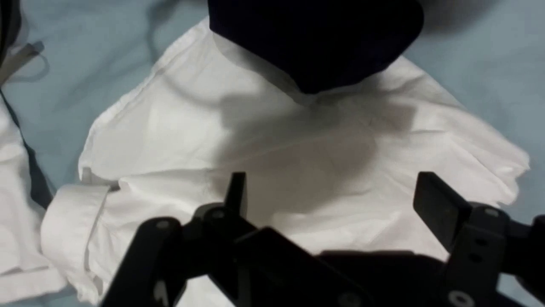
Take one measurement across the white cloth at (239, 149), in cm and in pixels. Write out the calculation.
Actual span ≈ 36.7 cm
Endpoints: (79, 170), (478, 119)
Span in the image = √((478 - 79)² + (170 - 119)²) = 402 px
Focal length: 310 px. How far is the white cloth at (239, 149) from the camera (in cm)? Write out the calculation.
Depth = focal length × actual span / span in the image = 310 × 36.7 / 402 = 28.3 cm
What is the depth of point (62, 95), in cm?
30.2
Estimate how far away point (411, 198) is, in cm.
25.6
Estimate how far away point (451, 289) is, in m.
0.072
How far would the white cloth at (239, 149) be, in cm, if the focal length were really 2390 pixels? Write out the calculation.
Depth = focal length × actual span / span in the image = 2390 × 36.7 / 402 = 218.2 cm
